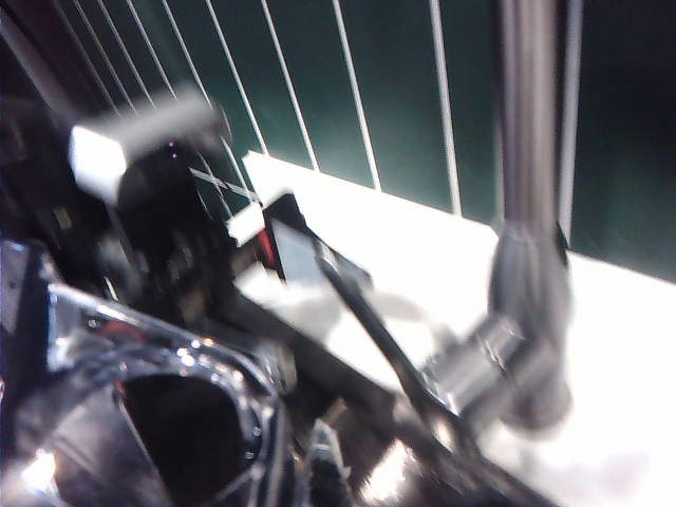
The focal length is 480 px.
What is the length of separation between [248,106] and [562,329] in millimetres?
359

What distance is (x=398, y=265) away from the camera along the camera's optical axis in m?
0.417

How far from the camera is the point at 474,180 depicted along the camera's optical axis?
1.065 feet

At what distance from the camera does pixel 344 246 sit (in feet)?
1.543

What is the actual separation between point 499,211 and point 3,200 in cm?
26.6

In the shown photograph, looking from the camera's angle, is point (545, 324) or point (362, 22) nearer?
point (545, 324)

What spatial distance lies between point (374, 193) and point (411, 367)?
8.61 inches

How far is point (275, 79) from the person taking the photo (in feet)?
1.363

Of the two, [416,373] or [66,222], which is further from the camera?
[66,222]

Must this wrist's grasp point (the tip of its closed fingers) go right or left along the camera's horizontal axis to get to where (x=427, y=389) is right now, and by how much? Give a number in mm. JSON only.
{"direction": "right", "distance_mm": 46}

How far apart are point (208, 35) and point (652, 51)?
36.8 cm

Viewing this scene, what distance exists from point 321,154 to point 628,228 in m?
0.257

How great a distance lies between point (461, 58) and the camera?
275 mm

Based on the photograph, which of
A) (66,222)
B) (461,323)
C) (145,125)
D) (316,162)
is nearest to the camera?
(145,125)

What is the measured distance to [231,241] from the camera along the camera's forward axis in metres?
0.297

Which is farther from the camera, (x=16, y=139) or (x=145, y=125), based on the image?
(x=16, y=139)

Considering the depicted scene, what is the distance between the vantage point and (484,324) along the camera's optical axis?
23.5 cm

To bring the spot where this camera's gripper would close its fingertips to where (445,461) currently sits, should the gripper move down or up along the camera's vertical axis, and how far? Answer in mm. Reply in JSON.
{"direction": "down", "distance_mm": 83}

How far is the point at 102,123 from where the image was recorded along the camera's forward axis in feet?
0.697

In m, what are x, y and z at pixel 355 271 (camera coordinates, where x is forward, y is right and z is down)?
(0.254, 0.006, 0.011)

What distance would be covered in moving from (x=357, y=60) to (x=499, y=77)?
0.608 feet

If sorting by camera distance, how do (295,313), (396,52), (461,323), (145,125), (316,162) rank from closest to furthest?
(145,125)
(396,52)
(461,323)
(295,313)
(316,162)

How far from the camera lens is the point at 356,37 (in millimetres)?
321

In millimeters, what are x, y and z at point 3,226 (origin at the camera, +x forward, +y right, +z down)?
(275, -194, -14)

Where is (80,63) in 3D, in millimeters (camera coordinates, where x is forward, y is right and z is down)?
(733, -400, -286)

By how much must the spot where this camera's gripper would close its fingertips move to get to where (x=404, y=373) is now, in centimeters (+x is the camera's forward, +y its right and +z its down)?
(12.7, 3.7, 1.9)

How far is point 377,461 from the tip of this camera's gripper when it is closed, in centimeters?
21.9
